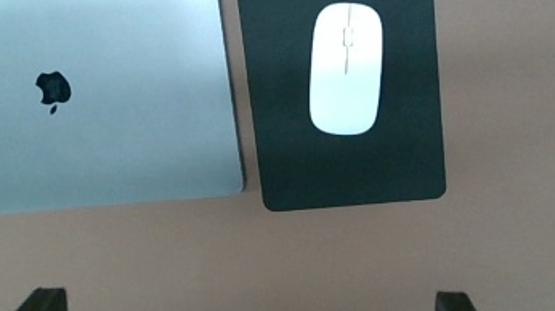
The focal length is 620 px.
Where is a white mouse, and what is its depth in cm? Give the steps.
Location: (348, 31)
Opposite edges: (345, 4), (345, 135)
Span in the image = 135 − 4 = 131 px
Actual span ≈ 11.3 cm
Distance = focal length × actual span / span in the image = 620 × 11.3 / 131 = 53.5 cm
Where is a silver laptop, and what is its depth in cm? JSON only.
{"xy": [60, 88], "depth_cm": 54.6}
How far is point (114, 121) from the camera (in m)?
0.550
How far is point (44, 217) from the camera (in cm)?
58.0
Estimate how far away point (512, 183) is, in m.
0.552
